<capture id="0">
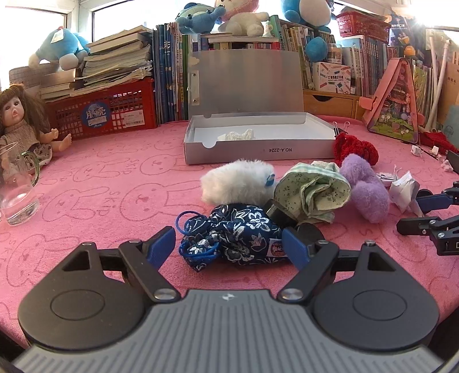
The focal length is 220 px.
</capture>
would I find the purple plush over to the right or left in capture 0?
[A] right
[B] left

A

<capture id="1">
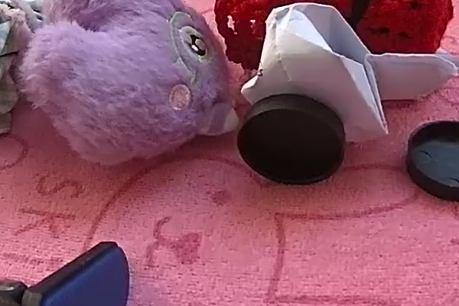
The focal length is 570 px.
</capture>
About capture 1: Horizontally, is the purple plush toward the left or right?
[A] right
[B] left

B

